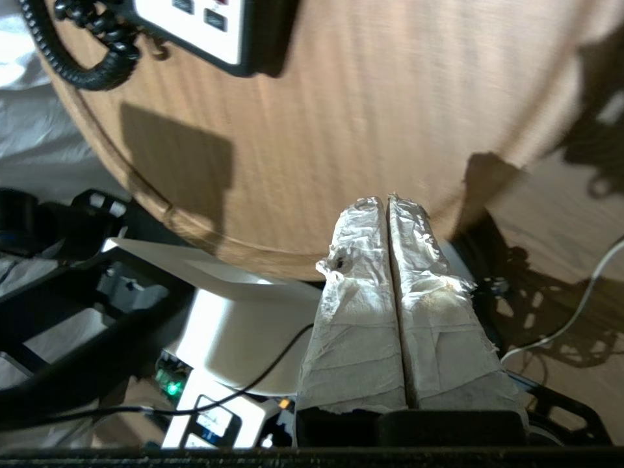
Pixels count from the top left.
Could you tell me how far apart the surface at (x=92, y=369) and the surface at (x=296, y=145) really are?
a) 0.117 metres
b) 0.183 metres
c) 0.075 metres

b

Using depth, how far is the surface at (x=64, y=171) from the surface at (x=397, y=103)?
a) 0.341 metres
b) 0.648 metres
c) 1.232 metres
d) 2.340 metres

b

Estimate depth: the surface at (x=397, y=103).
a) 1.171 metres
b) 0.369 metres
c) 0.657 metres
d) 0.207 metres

d

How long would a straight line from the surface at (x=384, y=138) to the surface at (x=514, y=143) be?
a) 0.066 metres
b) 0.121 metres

a

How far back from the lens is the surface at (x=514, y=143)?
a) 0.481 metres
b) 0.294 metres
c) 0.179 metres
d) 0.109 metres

c

